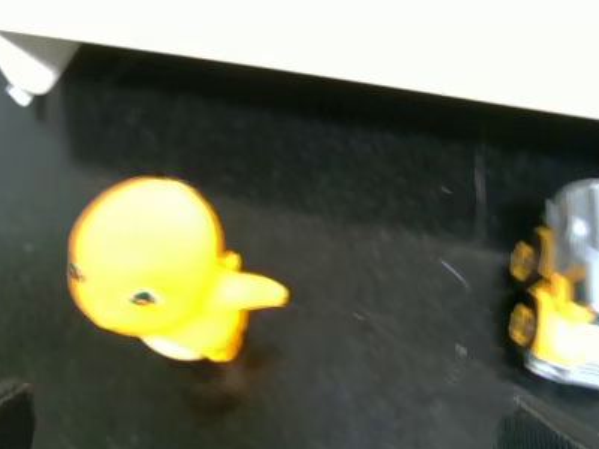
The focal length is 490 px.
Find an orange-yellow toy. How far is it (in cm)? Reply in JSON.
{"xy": [162, 289], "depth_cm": 19.3}
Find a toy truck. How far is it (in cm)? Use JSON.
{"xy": [598, 312], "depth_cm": 23.2}
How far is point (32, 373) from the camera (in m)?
0.31
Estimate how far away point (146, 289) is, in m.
0.19
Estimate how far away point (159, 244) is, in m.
0.19
